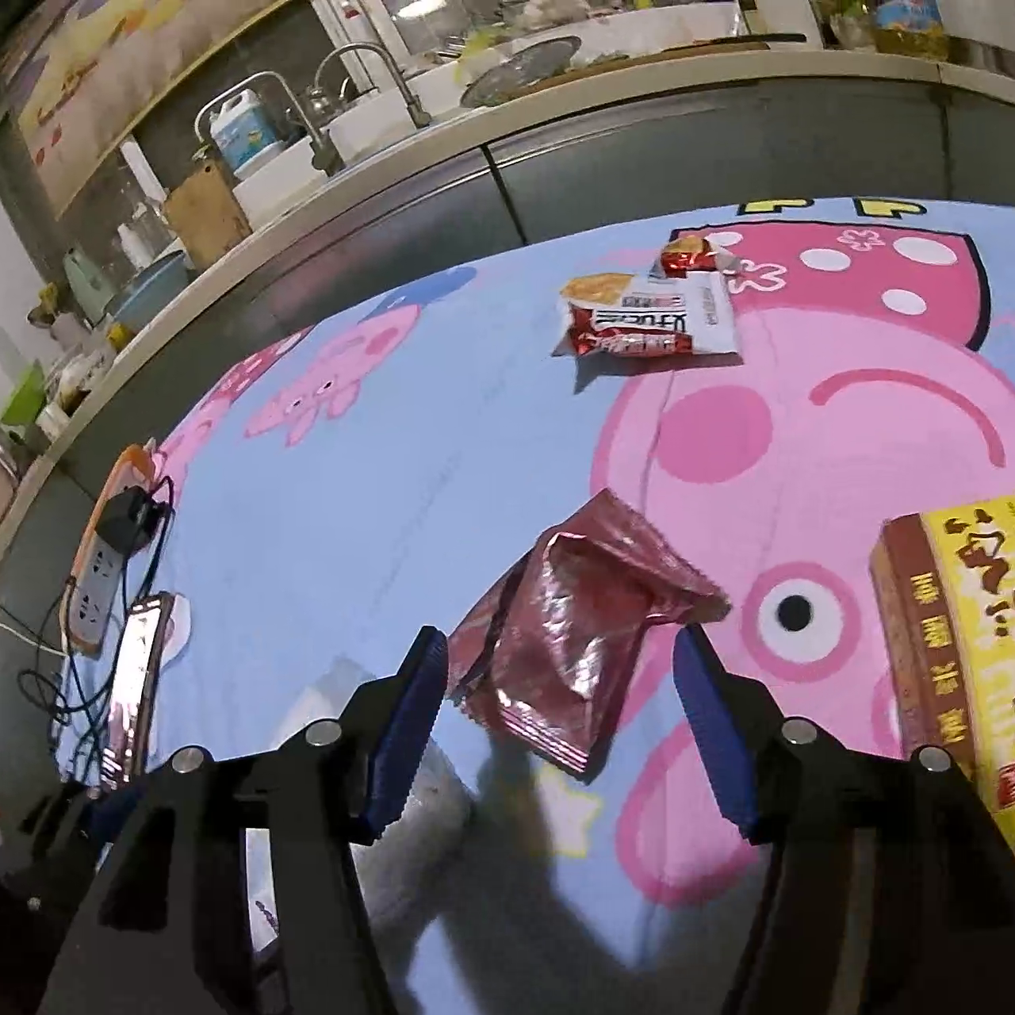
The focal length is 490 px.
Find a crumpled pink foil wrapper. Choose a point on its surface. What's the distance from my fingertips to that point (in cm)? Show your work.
Where the fingertips would meet: at (562, 652), depth ≈ 12.9 cm
Crumpled pink foil wrapper: at (579, 627), depth ≈ 12.6 cm
Ahead = object depth - fingertip depth = 12.6 - 12.9 = -0.3 cm
Right of the fingertips ≈ 0.4 cm
Down from the fingertips ≈ -0.8 cm
Total distance = √(ahead² + right² + down²) = √((-0.3)² + 0.4² + (-0.8)²) = 0.9 cm
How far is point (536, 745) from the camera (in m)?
0.116
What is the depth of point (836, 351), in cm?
17.2
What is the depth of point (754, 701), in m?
0.083
